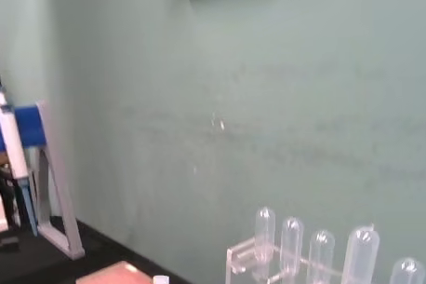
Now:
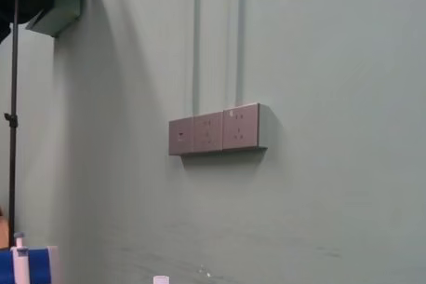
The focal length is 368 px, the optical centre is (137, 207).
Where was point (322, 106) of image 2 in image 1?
out of view
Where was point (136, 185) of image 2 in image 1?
[133, 33]
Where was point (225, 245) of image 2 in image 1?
[241, 87]
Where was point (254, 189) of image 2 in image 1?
[277, 8]
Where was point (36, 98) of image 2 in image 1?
out of view
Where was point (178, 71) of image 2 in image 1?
out of view
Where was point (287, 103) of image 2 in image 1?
out of view
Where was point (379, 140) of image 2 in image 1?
out of view
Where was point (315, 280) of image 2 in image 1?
[349, 111]
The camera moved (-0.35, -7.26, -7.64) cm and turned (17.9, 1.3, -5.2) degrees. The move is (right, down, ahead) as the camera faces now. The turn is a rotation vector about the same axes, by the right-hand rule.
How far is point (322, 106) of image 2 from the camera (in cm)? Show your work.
In image 1: out of view, so can't triangulate
Estimated depth: about 65.3 cm
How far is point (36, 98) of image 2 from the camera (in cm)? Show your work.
In image 1: out of view, so can't triangulate
Estimated depth: about 168.4 cm
